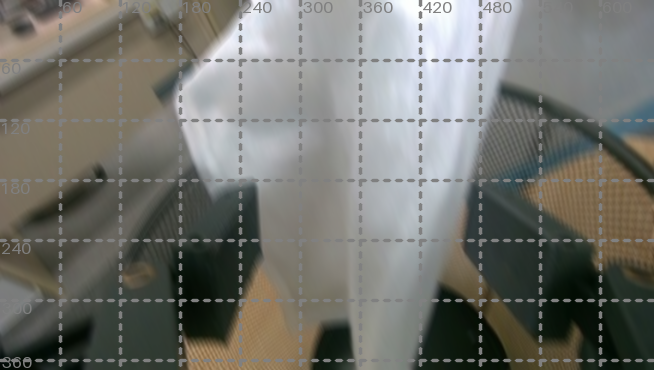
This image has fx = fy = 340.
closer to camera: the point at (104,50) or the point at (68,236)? The point at (104,50)
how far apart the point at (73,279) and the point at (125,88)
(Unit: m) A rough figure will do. 0.8 m
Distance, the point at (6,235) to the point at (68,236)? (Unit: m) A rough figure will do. 0.2 m
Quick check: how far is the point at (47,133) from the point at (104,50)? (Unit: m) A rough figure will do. 0.3 m
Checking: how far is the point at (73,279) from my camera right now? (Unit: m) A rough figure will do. 1.3 m
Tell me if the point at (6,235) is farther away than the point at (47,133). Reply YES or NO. YES
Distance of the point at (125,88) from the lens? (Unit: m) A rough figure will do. 1.3 m
